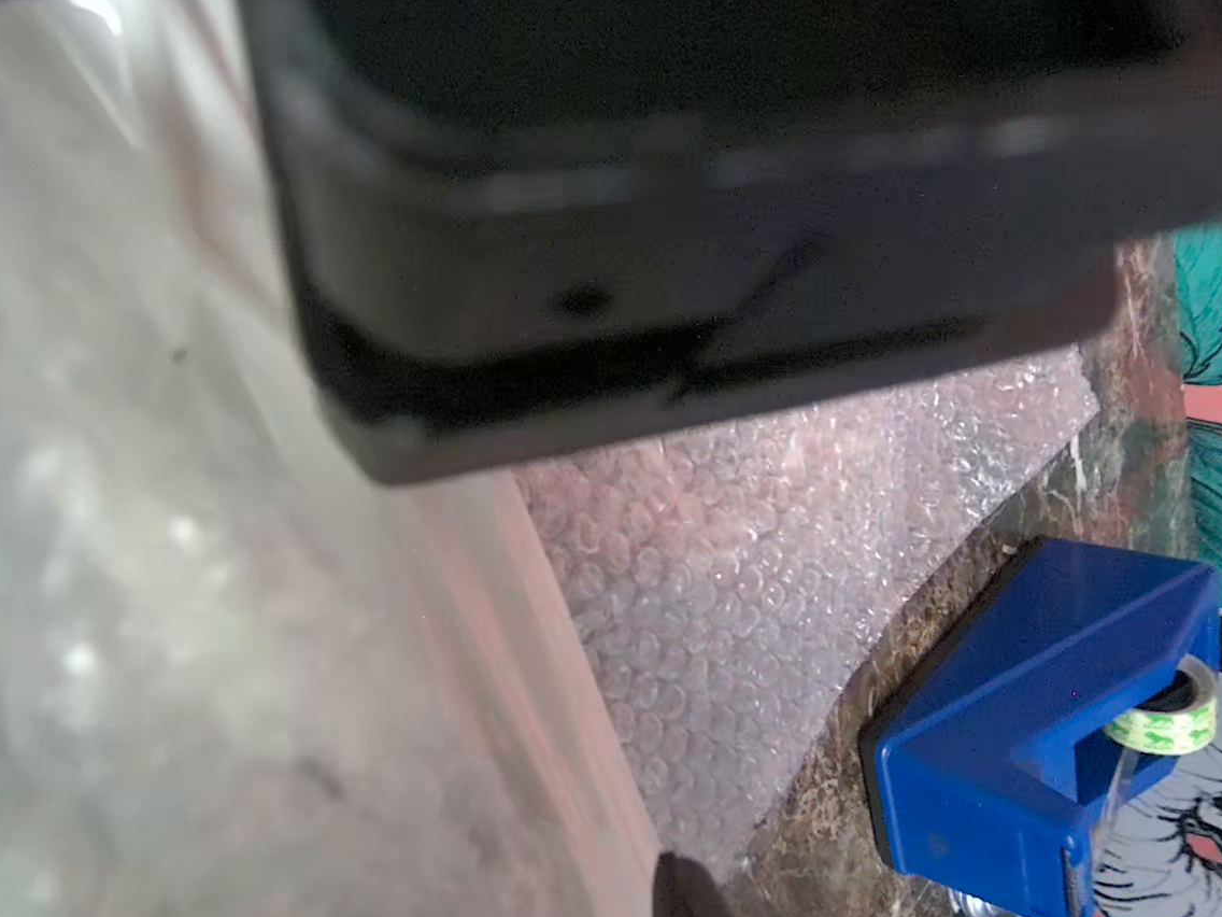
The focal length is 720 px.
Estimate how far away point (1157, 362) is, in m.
0.41
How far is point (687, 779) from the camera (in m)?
0.21
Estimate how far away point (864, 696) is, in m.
0.26
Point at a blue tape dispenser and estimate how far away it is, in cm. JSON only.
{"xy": [1039, 720], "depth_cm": 24.6}
